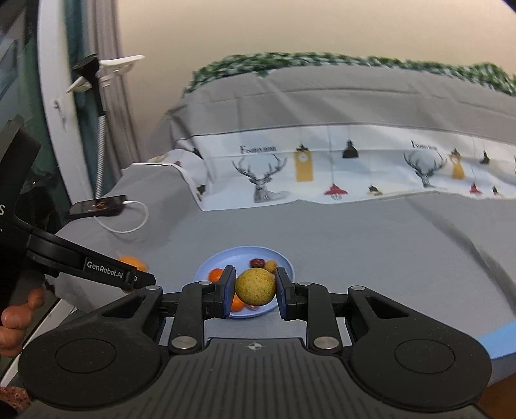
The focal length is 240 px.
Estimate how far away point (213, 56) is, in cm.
86.9
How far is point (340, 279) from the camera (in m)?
0.452
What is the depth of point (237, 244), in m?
0.602
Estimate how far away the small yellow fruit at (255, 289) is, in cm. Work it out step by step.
Actual size ≈ 2.1 cm
Opposite edges: (255, 267), (255, 306)
Size in the image = 306 - 267 = 39 px
Depth = focal length * actual size / size in the image = 240 * 2.1 / 39 = 12.9 cm
